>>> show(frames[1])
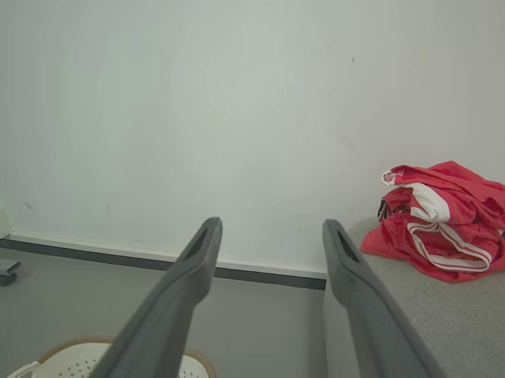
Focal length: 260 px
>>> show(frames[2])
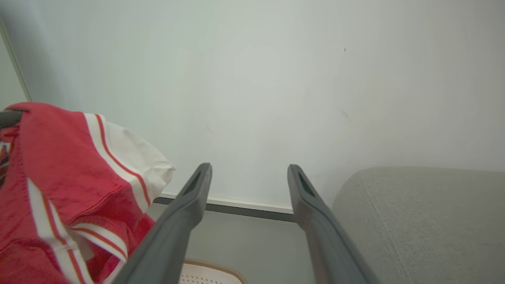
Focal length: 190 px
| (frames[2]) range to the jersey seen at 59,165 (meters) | 0.16 |
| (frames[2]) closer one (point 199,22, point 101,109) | point 199,22 |
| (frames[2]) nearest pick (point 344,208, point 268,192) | point 344,208 |
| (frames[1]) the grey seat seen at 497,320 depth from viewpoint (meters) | 0.22 |
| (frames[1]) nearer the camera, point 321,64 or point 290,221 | point 321,64 |
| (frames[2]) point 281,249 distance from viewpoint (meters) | 0.65 |
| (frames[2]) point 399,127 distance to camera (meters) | 0.52 |
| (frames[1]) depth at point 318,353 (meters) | 0.55 |
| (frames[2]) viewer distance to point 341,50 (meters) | 0.48 |
